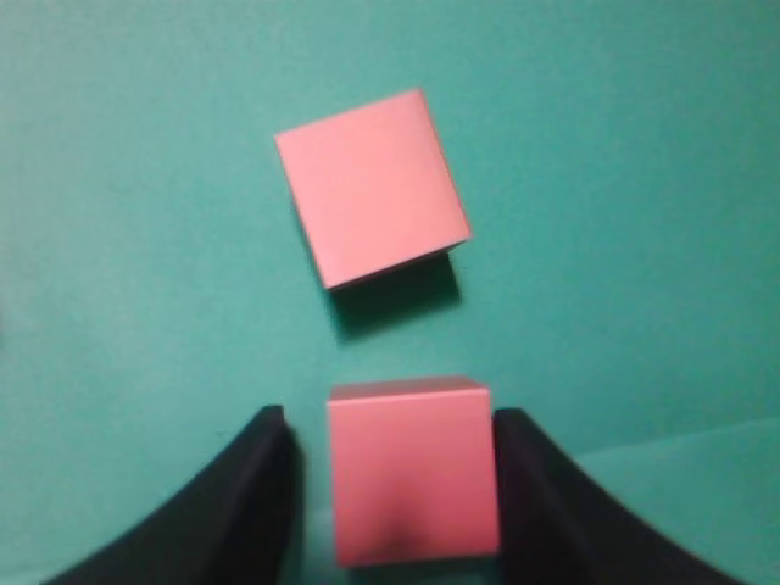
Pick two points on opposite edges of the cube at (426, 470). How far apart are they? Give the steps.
Actual span ≈ 2.9 cm
Edges: (332, 477), (495, 465)
Span in pixels = √((495 - 332)² + (477 - 465)²) = 163 px
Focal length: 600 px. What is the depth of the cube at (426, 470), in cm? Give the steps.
Distance from the camera = focal length · actual span / span in pixels = 600 · 2.9 / 163 = 10.7 cm
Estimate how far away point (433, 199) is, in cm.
11.2
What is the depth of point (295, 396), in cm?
13.4
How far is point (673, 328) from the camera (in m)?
0.14
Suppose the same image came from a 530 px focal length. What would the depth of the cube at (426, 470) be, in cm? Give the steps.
Distance from the camera = focal length · actual span / span in pixels = 530 · 2.9 / 163 = 9.4 cm
